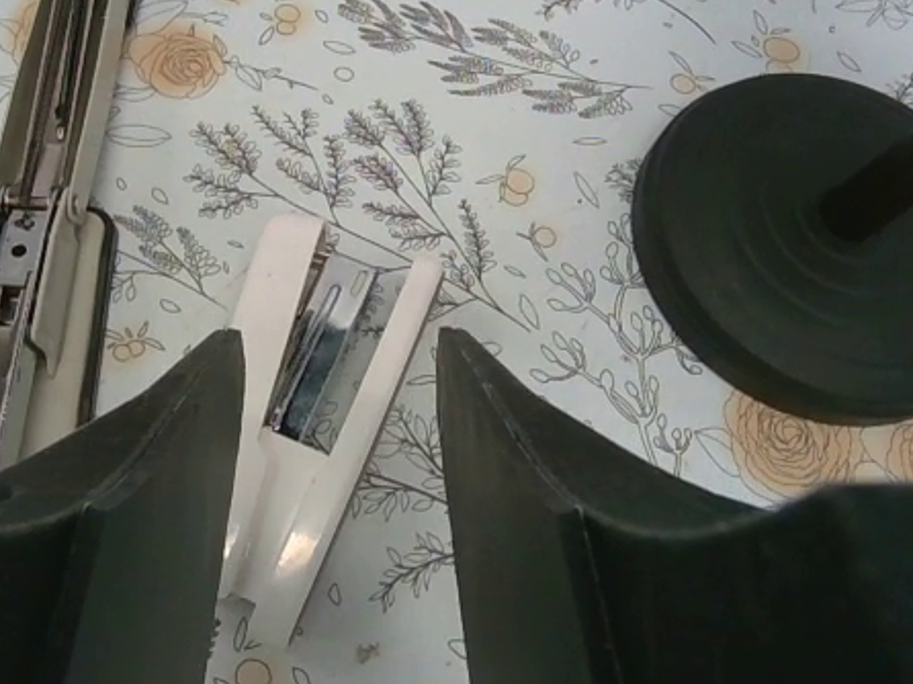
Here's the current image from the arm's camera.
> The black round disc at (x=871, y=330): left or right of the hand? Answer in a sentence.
I'm going with right.
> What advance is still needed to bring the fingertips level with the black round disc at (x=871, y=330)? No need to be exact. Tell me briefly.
5 centimetres from the fingertips.
